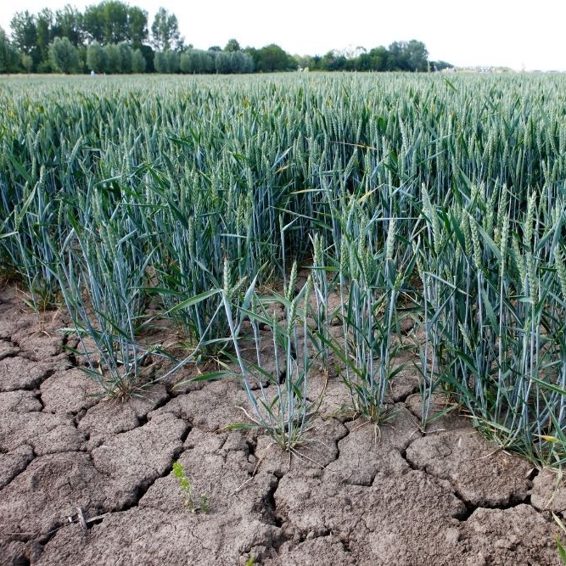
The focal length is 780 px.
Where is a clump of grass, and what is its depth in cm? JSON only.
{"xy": [370, 309], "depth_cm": 189.0}
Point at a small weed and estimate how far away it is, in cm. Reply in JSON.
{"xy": [189, 491], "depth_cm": 180.1}
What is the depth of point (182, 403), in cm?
220.2
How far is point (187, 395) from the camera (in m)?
2.243
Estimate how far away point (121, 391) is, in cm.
221.8
